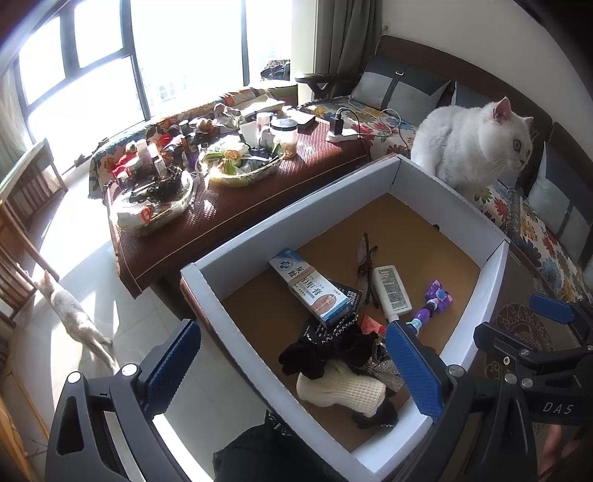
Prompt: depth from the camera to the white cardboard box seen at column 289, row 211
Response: 313 mm.

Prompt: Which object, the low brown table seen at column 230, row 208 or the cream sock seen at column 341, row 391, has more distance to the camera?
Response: The low brown table.

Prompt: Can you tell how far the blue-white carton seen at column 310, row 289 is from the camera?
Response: 292 mm.

